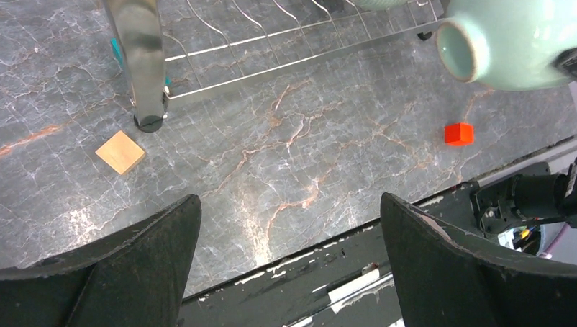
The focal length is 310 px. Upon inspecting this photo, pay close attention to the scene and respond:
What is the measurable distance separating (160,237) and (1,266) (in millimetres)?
210

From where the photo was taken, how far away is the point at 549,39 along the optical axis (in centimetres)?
19.6

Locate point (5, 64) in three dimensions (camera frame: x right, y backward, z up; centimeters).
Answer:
(-21.7, -23.9, 7.6)

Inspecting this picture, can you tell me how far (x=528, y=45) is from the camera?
203mm

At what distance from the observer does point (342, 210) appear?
0.346 meters

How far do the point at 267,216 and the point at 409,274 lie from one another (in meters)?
0.211

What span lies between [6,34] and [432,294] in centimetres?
33.2

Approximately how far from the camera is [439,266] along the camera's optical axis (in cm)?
8.9

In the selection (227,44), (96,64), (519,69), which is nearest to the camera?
(519,69)

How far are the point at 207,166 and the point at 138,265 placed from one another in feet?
0.680

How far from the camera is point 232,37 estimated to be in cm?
31.7

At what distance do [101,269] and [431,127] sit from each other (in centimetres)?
42.7

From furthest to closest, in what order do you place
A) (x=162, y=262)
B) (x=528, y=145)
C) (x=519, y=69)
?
1. (x=528, y=145)
2. (x=519, y=69)
3. (x=162, y=262)

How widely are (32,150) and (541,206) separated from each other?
57.6 cm

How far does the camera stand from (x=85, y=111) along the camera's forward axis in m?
0.257

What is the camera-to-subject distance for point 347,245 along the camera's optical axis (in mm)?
343

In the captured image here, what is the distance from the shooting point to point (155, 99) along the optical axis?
213 mm

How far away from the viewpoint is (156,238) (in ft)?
0.330

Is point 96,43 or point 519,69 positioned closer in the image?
point 519,69

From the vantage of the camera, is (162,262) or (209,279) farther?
(209,279)

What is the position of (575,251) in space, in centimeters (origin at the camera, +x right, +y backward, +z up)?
(48.6, -51.4, -14.8)

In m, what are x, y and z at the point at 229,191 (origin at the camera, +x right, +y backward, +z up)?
(-0.056, -0.298, -0.027)

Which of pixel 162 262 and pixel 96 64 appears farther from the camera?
pixel 96 64
